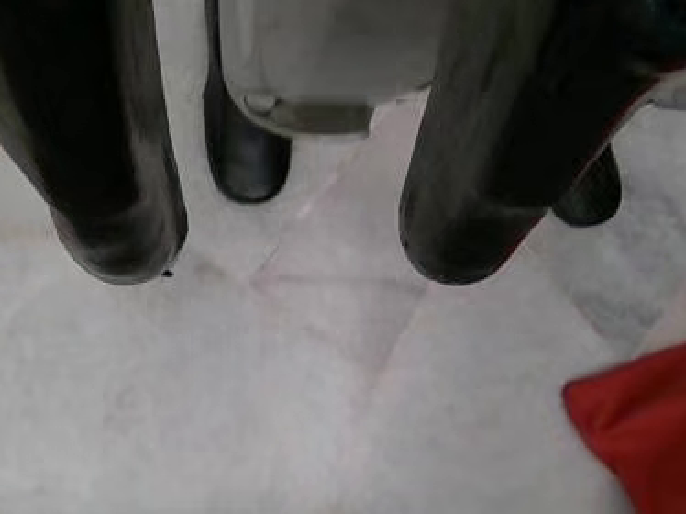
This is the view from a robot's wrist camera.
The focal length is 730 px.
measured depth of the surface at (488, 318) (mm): 653
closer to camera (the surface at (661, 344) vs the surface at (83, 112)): surface at (83, 112)
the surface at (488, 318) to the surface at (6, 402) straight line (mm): 417
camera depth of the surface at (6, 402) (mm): 566
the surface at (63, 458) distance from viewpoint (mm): 574
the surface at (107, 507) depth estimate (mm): 580
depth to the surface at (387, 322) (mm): 634
